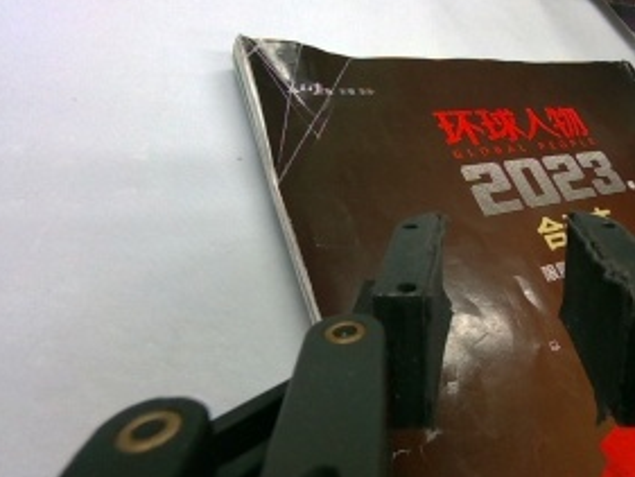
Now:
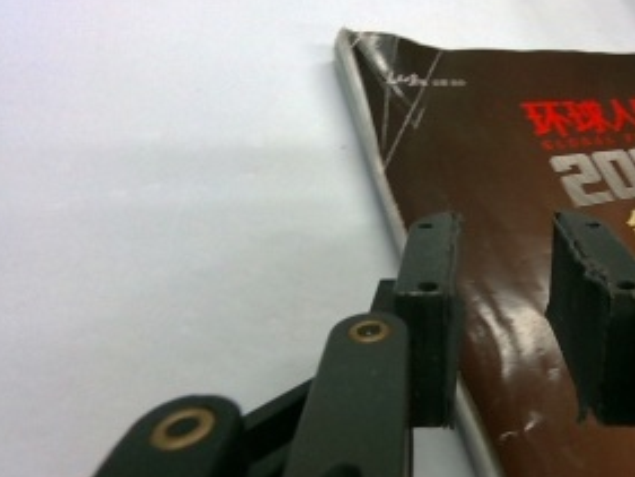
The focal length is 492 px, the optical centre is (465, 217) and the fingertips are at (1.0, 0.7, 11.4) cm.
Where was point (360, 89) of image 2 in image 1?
[255, 98]
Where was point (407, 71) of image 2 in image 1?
[311, 80]
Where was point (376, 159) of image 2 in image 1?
[271, 170]
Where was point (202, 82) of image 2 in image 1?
[79, 90]
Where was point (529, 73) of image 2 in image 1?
[443, 82]
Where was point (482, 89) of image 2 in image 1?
[391, 98]
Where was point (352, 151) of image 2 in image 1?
[249, 163]
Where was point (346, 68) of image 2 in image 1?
[243, 77]
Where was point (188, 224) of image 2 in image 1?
[54, 245]
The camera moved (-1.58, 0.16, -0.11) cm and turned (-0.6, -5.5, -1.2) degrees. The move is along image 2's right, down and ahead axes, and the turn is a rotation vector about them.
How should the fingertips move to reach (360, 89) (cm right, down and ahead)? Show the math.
Match in image 1: (255, 98)
Lens distortion: small
Without the rotation = (255, 98) rotated by (0.6, 5.5, 1.2) degrees = (311, 93)
Disparity in x = 311 - 360 = -49 px
Pixels from centre = 311 - 465 = -154 px
Depth = (focal length × move right - pixels from centre × move ahead) / disparity = (492 × (-1.58) - (-154) × (-0.11)) / (-49) = (-777.36 - 16.94) / (-49) = -794.3 / (-49) = 16.2 cm
Right of the camera = (x - centre x) × depth / focal length = (360 - 465) × 16.2 / 492 = -3.5 cm
Down from the camera = (y - centre y) × depth / focal length = (89 - 217) × 16.2 / 492 = -4.2 cm
Offset = (right, down, depth) - fingertips = (-3.5, -4.2, 16.2) - (1.0, 0.7, 11.4) = (-4.5, -4.9, 4.8) cm
Between the fingers? no
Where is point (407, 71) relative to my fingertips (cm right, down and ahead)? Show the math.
Match in image 1: (311, 80)
Lens distortion: small
Without the rotation = (311, 80) rotated by (0.6, 5.5, 1.2) degrees = (364, 75)
Disparity in x = 364 - 407 = -43 px
Pixels from centre = 364 - 465 = -101 px
Depth = (focal length × move right - pixels from centre × move ahead) / disparity = (492 × (-1.58) - (-101) × (-0.11)) / (-43) = (-777.36 - 11.11) / (-43) = -788.47 / (-43) = 18.3 cm
Right of the camera = (x - centre x) × depth / focal length = (407 - 465) × 18.3 / 492 = -2.2 cm
Down from the camera = (y - centre y) × depth / focal length = (71 - 217) × 18.3 / 492 = -5.4 cm
Offset = (right, down, depth) - fingertips = (-2.2, -5.4, 18.3) - (1.0, 0.7, 11.4) = (-3.2, -6.1, 6.9) cm
Between the fingers? no
